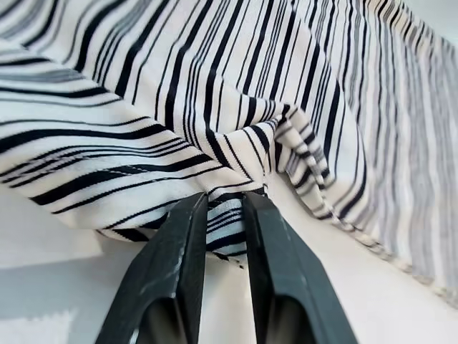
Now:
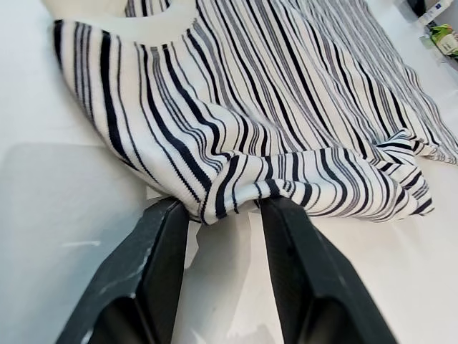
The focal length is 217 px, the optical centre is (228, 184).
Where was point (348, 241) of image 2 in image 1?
out of view
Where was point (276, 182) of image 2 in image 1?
moved
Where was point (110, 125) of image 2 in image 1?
moved
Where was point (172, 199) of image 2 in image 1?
on the gripper
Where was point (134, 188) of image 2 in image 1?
moved
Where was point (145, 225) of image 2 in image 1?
on the gripper
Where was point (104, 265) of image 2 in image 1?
on the gripper
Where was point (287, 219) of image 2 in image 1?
on the gripper
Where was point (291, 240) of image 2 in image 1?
on the gripper
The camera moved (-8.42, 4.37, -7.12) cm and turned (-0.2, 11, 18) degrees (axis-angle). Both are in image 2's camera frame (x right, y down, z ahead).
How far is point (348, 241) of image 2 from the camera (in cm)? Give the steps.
Match in image 1: out of view, so can't triangulate
Estimated depth ≈ 13.6 cm
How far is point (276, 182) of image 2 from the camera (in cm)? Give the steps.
Match in image 1: it moved, so can't triangulate
Estimated depth ≈ 9.4 cm
